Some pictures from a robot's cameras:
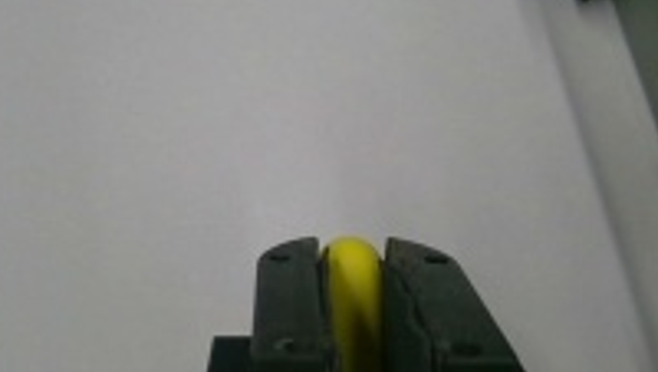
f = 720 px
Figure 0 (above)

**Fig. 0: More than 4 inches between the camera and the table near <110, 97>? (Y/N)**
Y.

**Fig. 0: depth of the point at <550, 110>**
7.2 inches.

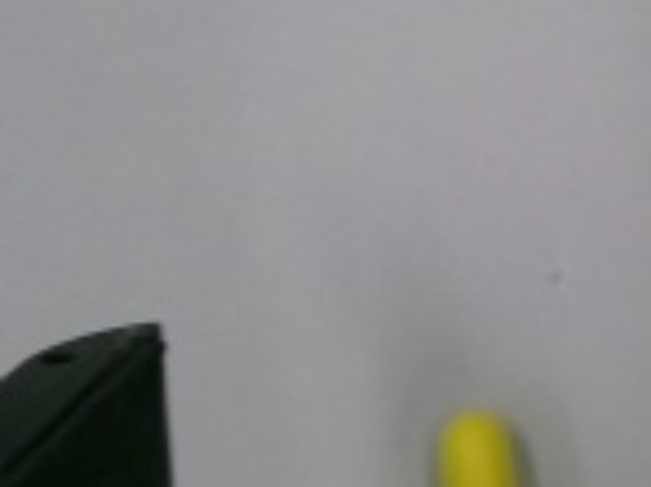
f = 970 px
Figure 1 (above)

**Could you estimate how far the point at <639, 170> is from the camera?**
6.0 inches.

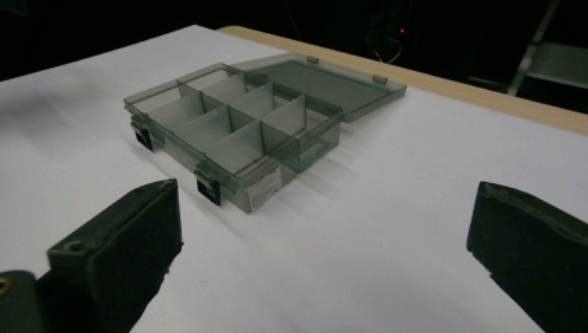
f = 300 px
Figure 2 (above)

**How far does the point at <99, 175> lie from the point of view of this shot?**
11.6 inches.

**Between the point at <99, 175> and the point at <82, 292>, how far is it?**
11.2 inches.

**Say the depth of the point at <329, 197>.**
10.0 inches.

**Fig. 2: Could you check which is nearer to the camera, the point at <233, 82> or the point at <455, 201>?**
The point at <455, 201>.

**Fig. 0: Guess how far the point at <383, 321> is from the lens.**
3.5 inches.

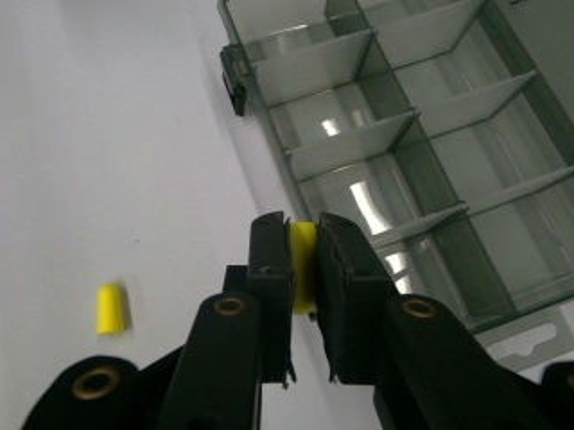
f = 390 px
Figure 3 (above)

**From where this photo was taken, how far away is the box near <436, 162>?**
7.0 inches.

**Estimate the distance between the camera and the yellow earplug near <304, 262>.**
3.6 inches.

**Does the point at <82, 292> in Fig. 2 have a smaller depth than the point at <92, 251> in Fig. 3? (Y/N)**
Y.

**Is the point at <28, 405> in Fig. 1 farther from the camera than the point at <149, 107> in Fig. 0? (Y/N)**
N.

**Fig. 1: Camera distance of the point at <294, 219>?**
6.5 inches.

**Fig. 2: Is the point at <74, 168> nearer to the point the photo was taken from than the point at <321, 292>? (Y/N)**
N.

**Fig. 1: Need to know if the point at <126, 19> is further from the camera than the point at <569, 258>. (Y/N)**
Y.

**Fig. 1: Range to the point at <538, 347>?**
5.8 inches.

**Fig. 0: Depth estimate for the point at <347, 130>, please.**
7.1 inches.

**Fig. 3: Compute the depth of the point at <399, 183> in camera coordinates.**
8.5 inches.

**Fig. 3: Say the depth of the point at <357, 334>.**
2.8 inches.

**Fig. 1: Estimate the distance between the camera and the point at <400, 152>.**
6.5 inches.

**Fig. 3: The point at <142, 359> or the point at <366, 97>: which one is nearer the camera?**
The point at <142, 359>.

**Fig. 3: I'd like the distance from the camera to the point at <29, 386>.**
7.1 inches.

